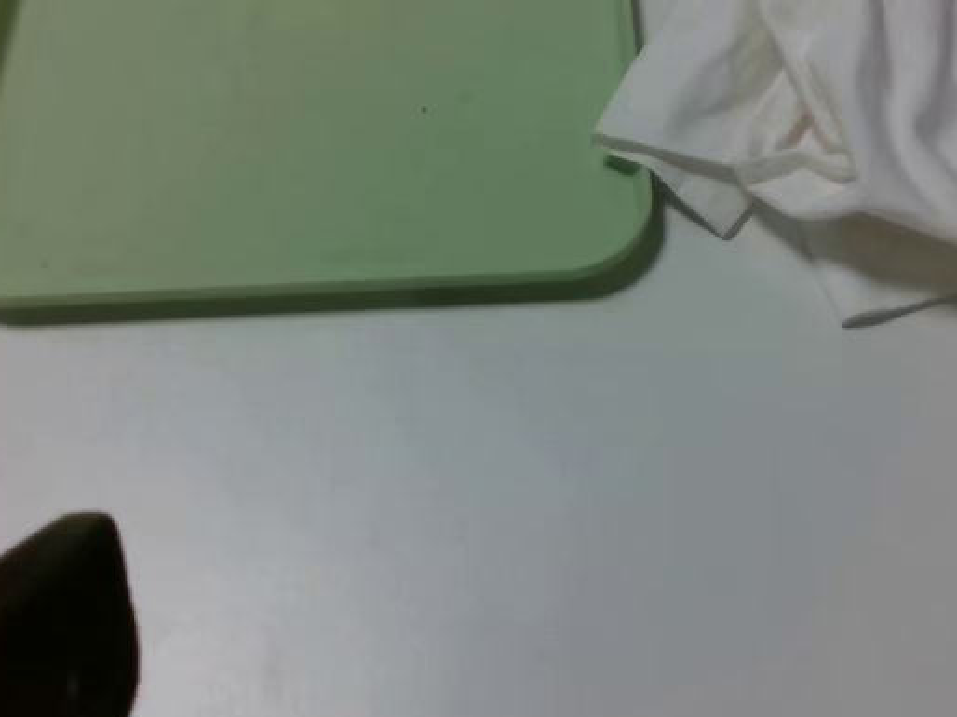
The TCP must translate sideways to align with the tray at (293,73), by 96 millimeters to the left.
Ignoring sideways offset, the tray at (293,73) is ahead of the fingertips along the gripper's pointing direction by 311 millimeters.
